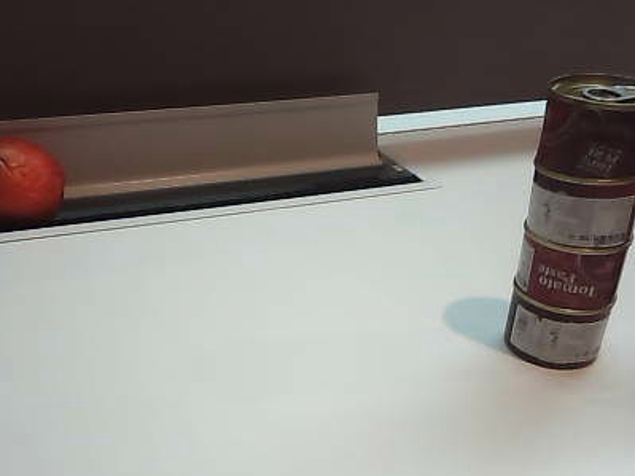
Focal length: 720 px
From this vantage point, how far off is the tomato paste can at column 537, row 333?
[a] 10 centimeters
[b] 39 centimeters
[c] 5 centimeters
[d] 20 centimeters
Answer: [b] 39 centimeters
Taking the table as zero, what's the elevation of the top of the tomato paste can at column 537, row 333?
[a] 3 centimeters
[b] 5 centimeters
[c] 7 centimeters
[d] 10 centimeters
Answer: [a] 3 centimeters
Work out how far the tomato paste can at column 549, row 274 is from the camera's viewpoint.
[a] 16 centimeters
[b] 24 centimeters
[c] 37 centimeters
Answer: [c] 37 centimeters
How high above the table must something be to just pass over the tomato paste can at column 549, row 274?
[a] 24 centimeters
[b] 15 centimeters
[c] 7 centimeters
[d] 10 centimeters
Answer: [c] 7 centimeters
